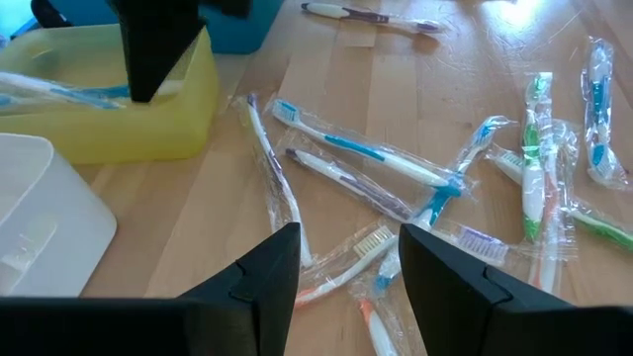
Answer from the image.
Question: How far is the yellow bin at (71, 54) from where the picture was taken, in millimetres? Tell me briefly.
Answer: 345 mm from the camera.

Question: Q: in the end effector's frame, how should the end effector translate to align with the yellow bin, in millimetres? Answer in a sentence.
Answer: That's 281 mm to the left and 67 mm up.

